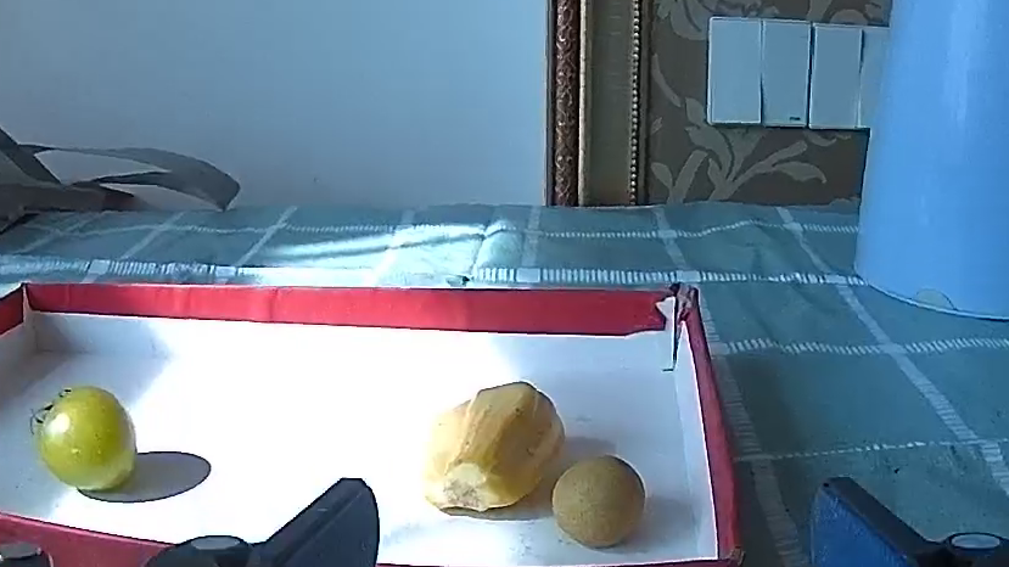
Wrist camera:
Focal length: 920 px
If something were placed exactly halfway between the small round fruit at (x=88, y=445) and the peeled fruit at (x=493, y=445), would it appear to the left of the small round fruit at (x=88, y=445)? no
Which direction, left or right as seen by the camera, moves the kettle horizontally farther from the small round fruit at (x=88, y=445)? right
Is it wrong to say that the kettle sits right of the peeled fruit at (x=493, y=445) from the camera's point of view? no
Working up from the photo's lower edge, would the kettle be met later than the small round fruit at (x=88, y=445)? yes
